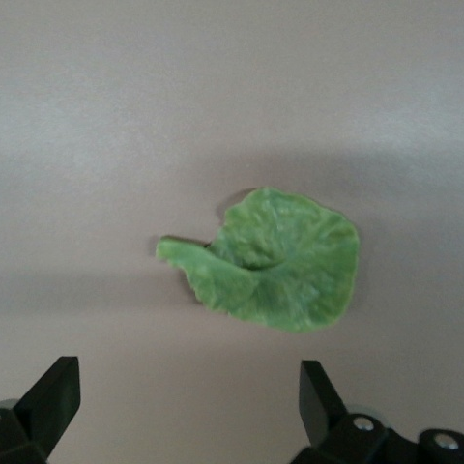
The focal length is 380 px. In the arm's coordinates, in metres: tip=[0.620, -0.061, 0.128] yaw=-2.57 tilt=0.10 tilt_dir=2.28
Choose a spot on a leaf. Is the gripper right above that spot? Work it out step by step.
Leaf: at (278, 268)
Where the gripper would land: (197, 293)
Gap right in the picture ~ 0.060 m
Gap up in the picture ~ 0.016 m
Picture right, in the arm's axes = (cos(yaw), sin(yaw)) = (cos(-2.57), sin(-2.57)) = (-0.841, -0.541)
Picture up, in the arm's axes = (-sin(yaw), cos(yaw)) = (0.541, -0.841)
Move = gap right * picture right + gap up * picture up = 0.060 * (-0.841, -0.541) + 0.016 * (0.541, -0.841) = (-0.042, -0.046) m
New position = tip + move = (0.620, -0.061) + (-0.042, -0.046) = (0.578, -0.107) m
Length of the move = sqrt((-0.042)**2 + (-0.046)**2) = 0.062 m
Lined up (within 0.02 m)? 0.062 >= 0.02, so no
